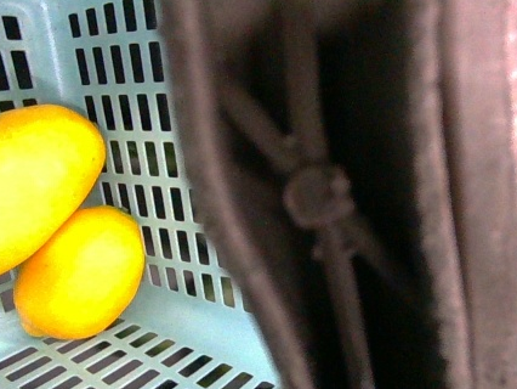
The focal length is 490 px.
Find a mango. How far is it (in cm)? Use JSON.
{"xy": [5, 195], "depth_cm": 22.8}
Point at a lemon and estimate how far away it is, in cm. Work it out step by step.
Pixel: (80, 274)
Edges: (29, 332), (137, 224)
Size in pixels = √((137 - 29)² + (332 - 224)²) = 153 px
Actual size ≈ 8.8 cm
Depth = focal length × actual size / size in pixels = 490 × 8.8 / 153 = 28.2 cm
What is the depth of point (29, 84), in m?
0.276
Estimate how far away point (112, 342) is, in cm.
27.7
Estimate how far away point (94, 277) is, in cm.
27.2
